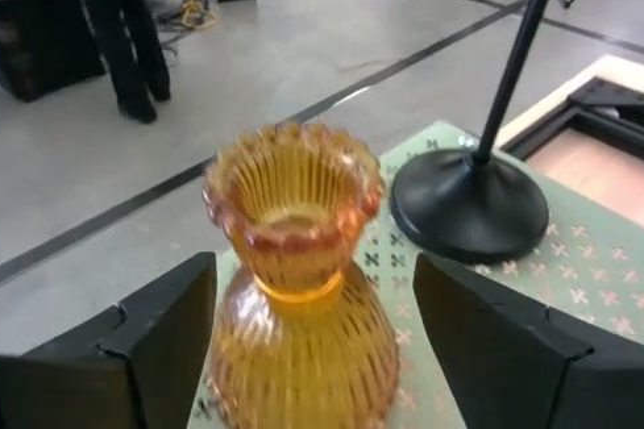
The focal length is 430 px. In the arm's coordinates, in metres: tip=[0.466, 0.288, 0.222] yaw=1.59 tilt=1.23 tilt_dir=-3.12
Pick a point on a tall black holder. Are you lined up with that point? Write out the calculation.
Tall black holder: at (466, 203)
Spot straight below the gripper: (318, 270)
Error right in the image ≈ 0.068 m
Error up in the image ≈ 0.065 m
Image right, in the arm's axes = (cos(yaw), sin(yaw)) = (cos(1.59), sin(1.59)) = (-0.019, 1.000)
Image up, in the arm's axes = (-sin(yaw), cos(yaw)) = (-1.000, -0.019)
Move = error right × image right + error up × image up = 0.068 × (-0.019, 1.000) + 0.065 × (-1.000, -0.019) = (-0.066, 0.067) m
New position = tip + move = (0.466, 0.288) + (-0.066, 0.067) = (0.400, 0.355) m
Length of the move = √((-0.066)² + 0.067²) = 0.094 m
Lined up (within 0.02 m)? 0.094 ≥ 0.02, so no
